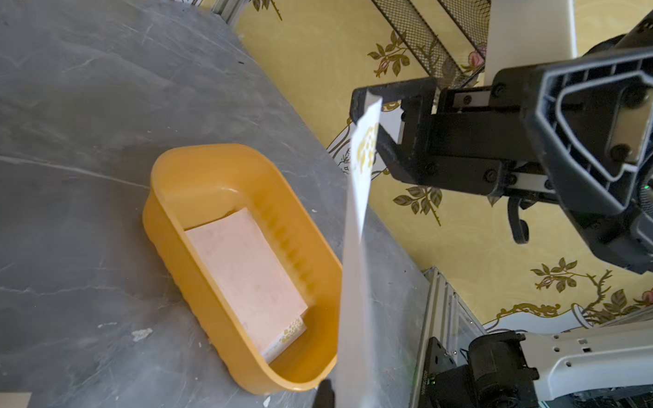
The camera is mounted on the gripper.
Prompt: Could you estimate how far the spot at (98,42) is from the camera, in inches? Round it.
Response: 16 in.

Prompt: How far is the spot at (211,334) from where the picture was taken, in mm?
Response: 271 mm.

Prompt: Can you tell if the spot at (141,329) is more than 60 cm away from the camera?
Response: No.

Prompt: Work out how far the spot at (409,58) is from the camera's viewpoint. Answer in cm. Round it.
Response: 62 cm.

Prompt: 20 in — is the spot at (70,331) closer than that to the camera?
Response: Yes.

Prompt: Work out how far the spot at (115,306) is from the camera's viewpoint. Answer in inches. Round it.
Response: 10 in.

